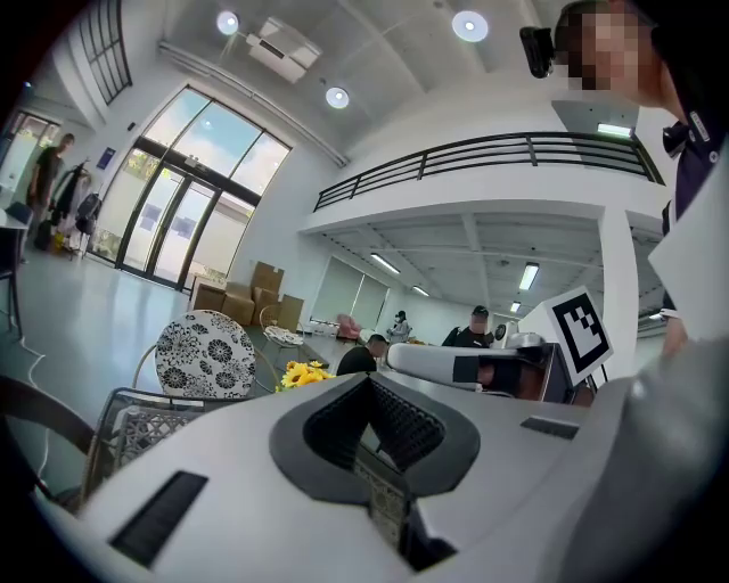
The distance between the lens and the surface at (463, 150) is 1.75 m.
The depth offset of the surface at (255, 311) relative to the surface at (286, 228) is -0.80 m.
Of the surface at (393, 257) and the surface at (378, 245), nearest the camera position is the surface at (378, 245).
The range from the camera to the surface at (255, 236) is 3.19 m.
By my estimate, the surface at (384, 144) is 3.09 m from the camera.
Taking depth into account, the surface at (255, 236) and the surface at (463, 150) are 3.97 m apart.
